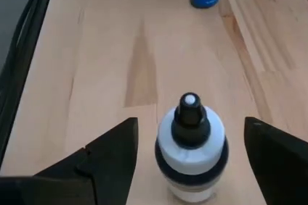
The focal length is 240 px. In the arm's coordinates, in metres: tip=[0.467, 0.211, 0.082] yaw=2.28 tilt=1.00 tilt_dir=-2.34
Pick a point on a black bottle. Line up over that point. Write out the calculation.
Black bottle: pixel (191, 145)
Going straight down, the gripper lands at: (195, 126)
Offset right in the image ≈ -0.001 m
Offset up in the image ≈ -0.014 m
Image right, in the arm's axes = (cos(yaw), sin(yaw)) = (cos(2.28), sin(2.28)) = (-0.651, 0.759)
Image up, in the arm's axes = (-sin(yaw), cos(yaw)) = (-0.759, -0.651)
Move = offset right × image right + offset up × image up = -0.001 × (-0.651, 0.759) + (-0.014) × (-0.759, -0.651) = (0.011, 0.008) m
Target = tip + move = (0.467, 0.211) + (0.011, 0.008) = (0.478, 0.219) m
Length of the move = √(0.011² + 0.008²) = 0.014 m
Lined up already (within 0.02 m)? 0.014 < 0.02, so yes
